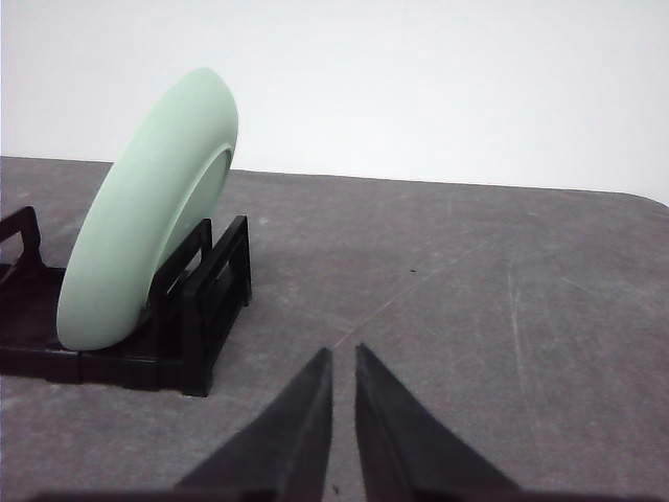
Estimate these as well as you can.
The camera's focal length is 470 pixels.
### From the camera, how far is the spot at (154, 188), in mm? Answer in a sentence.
The spot at (154, 188) is at a depth of 235 millimeters.

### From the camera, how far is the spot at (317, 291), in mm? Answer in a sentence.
The spot at (317, 291) is at a depth of 425 millimeters.

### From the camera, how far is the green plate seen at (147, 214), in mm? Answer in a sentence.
The green plate seen at (147, 214) is at a depth of 236 millimeters.

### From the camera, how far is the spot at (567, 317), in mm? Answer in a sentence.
The spot at (567, 317) is at a depth of 406 millimeters.

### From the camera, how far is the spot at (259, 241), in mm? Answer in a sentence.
The spot at (259, 241) is at a depth of 514 millimeters.

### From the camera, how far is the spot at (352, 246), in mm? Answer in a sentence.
The spot at (352, 246) is at a depth of 511 millimeters.

